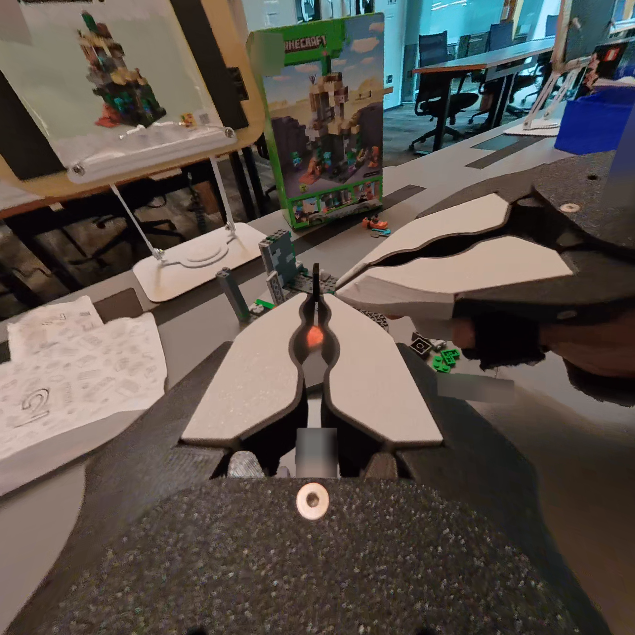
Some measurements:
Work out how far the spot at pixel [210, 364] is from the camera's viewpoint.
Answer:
8.4 cm
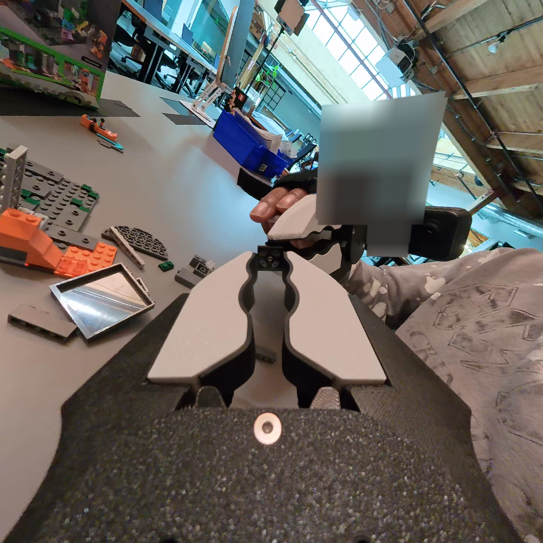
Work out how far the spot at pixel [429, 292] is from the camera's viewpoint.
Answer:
38.7 cm
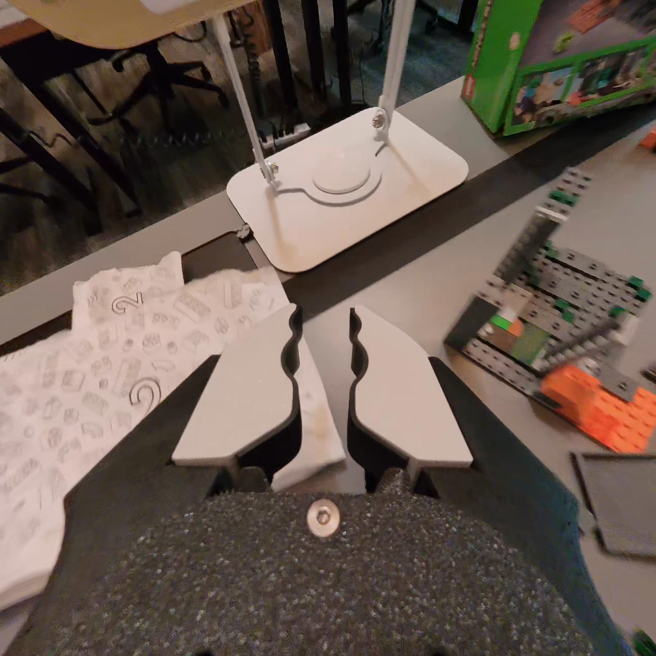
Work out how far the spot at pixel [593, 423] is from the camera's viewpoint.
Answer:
17.6 cm
